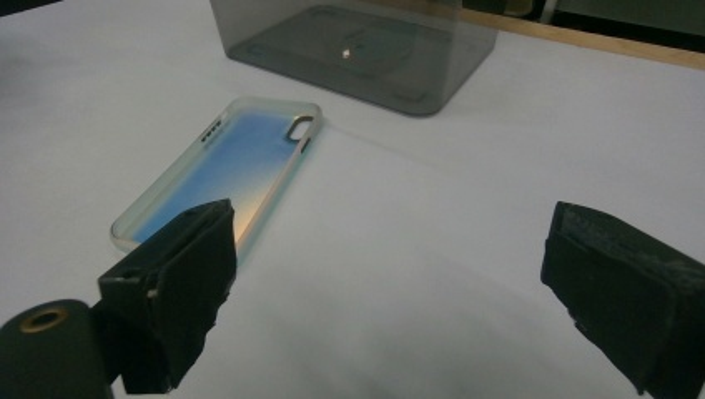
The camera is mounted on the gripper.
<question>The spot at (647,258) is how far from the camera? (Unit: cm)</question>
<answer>Approximately 6.4 centimeters.</answer>
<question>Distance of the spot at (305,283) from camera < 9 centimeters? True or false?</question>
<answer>false</answer>
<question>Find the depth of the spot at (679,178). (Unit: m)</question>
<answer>It's roughly 0.221 meters from the lens.</answer>
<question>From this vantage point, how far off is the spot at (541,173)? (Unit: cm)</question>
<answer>Somewhere near 22.6 centimeters.</answer>
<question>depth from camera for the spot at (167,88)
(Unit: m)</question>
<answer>0.311 meters or so.</answer>
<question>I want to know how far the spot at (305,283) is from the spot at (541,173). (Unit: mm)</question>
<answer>Just about 161 millimeters.</answer>
